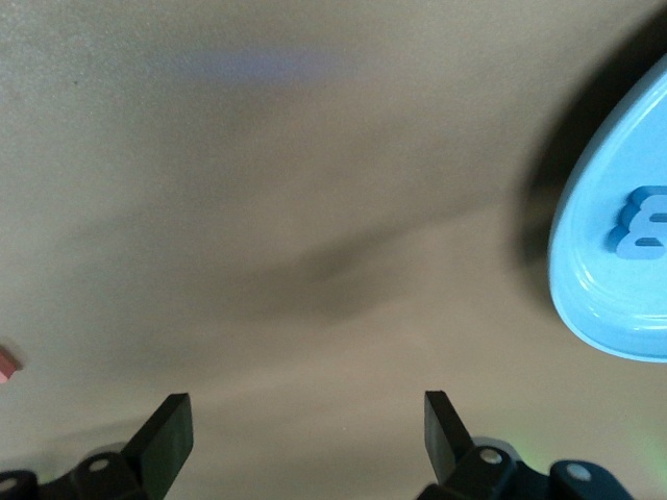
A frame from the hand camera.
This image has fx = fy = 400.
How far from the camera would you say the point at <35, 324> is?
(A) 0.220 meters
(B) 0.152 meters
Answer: (A) 0.220 meters
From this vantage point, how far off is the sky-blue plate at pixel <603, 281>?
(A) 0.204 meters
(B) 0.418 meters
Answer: (A) 0.204 meters
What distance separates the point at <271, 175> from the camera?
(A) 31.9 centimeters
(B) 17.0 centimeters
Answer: (B) 17.0 centimeters
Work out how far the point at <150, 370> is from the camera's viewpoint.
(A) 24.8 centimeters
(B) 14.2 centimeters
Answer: (A) 24.8 centimeters
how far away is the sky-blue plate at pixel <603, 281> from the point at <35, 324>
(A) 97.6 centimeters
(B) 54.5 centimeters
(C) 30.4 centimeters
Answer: (C) 30.4 centimeters
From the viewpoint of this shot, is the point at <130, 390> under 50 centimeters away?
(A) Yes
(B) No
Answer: (A) Yes
